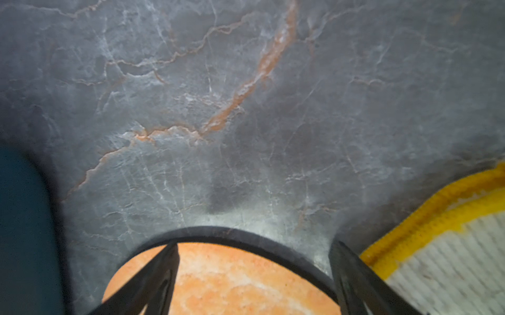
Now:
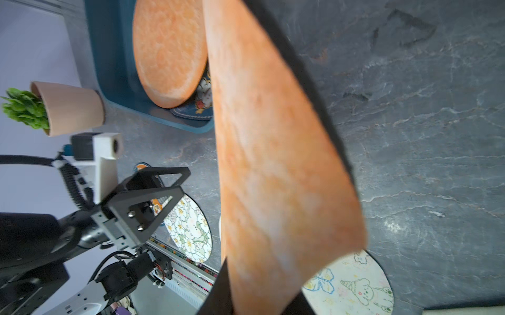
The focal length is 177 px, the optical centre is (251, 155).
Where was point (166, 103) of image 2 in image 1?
out of view
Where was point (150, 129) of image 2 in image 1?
out of view
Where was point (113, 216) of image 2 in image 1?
out of view
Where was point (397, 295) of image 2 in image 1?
out of view
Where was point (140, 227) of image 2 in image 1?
moved
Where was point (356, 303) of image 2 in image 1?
out of view
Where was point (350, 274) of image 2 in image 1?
out of view
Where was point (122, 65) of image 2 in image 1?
out of view
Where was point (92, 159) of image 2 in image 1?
out of view
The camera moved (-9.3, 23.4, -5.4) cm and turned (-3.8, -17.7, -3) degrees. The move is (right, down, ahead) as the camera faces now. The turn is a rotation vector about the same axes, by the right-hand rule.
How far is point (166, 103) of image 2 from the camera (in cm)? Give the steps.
Match in image 1: out of view, so can't triangulate
Estimated depth ≈ 30.7 cm
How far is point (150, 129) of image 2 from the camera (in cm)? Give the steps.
Match in image 1: out of view, so can't triangulate
Estimated depth ≈ 41.3 cm
